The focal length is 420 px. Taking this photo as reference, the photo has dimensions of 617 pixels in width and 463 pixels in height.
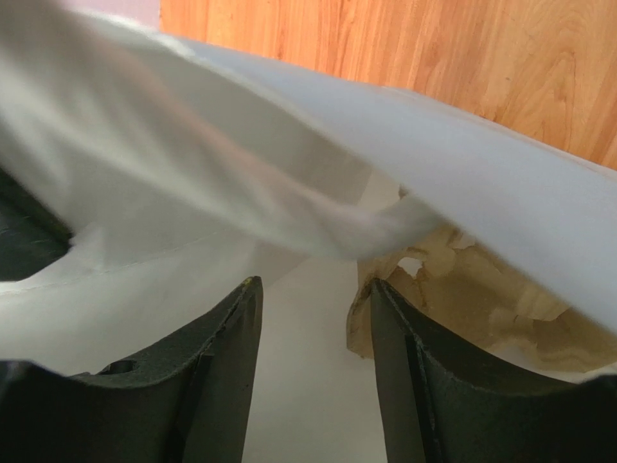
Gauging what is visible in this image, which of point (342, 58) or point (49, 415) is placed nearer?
point (49, 415)

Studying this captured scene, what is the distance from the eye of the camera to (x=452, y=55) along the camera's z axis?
0.320m

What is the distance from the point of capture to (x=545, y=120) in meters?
0.284

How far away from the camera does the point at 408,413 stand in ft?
0.276

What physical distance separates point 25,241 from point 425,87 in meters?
0.325

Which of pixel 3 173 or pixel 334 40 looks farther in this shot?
pixel 334 40

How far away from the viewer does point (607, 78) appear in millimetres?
256

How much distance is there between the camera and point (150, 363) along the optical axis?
0.243ft

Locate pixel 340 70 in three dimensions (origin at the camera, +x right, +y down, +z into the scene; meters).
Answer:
(0.031, -0.153, 0.397)

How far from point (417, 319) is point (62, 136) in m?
0.085

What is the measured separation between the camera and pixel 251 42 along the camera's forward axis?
1.557 feet

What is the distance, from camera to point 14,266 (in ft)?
0.256

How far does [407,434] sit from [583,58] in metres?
0.282

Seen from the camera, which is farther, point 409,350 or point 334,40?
point 334,40

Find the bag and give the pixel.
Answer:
(191, 193)

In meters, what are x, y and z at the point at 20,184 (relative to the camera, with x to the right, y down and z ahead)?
(-0.053, -0.009, 0.078)

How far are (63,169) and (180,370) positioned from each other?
1.79 inches

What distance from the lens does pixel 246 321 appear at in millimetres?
110
